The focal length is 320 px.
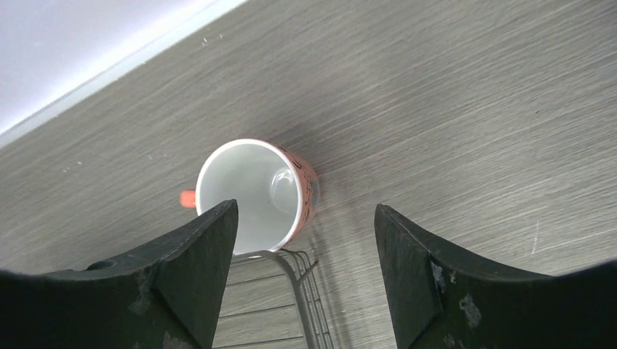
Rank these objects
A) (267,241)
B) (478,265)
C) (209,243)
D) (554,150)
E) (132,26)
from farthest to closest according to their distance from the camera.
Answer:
(132,26), (554,150), (267,241), (209,243), (478,265)

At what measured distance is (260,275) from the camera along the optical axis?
1.066ft

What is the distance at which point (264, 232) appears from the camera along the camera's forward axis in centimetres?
26.2

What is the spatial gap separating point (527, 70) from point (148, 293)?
30.9 cm

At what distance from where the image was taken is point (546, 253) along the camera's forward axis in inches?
10.07

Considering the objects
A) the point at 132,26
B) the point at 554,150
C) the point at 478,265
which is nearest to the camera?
the point at 478,265

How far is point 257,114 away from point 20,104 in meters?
0.319

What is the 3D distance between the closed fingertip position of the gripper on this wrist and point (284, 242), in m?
0.065

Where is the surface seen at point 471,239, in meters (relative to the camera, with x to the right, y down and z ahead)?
(0.139, 0.056, 0.271)

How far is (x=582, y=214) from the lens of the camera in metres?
0.249

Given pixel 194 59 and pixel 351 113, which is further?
pixel 194 59

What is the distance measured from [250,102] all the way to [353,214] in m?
0.156

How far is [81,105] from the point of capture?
1.285 feet

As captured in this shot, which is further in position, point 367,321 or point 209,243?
point 367,321

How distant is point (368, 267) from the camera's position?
0.295m

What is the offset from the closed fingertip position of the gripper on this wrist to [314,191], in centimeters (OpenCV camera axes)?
(0.7, -0.4, 10.9)

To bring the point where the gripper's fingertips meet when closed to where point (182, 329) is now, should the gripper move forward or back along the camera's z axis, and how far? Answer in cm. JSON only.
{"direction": "back", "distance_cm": 6.2}

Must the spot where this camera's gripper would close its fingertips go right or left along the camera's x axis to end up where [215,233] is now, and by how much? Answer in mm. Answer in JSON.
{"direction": "left", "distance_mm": 32}

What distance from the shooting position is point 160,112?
359mm

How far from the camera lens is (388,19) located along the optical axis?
29.0 centimetres

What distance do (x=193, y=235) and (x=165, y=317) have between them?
2.7 centimetres

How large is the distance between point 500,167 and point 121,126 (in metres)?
0.407

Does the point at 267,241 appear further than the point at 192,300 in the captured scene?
Yes

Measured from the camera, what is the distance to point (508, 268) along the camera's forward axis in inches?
3.01

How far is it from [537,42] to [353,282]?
10.26 inches

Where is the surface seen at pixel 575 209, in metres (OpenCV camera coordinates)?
(0.213, 0.028, 0.250)

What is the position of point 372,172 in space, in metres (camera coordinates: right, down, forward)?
(0.058, -0.003, 0.294)
